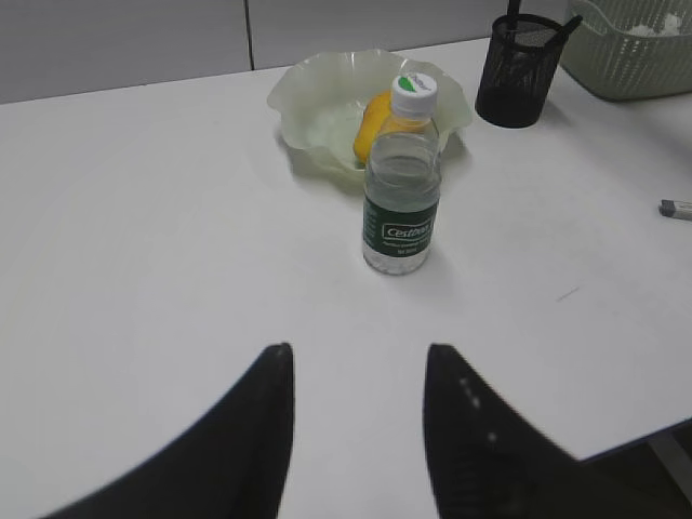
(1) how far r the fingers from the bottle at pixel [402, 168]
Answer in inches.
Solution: 11.0 in
